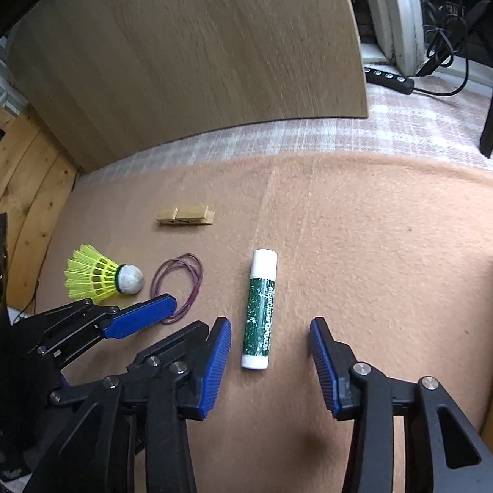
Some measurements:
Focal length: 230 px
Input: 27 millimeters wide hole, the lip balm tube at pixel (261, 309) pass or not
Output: yes
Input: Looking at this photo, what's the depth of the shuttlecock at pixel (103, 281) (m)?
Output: 0.170 meters
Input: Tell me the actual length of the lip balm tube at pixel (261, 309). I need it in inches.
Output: 2.8 inches
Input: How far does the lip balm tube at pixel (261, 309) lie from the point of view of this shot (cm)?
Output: 13.0 centimeters
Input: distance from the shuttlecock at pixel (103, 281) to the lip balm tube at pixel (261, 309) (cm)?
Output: 14.9 centimeters
